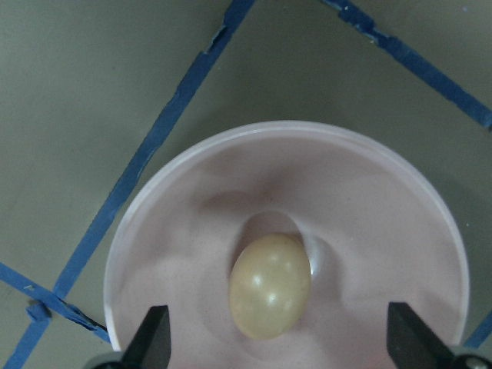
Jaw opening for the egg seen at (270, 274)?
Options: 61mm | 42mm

42mm

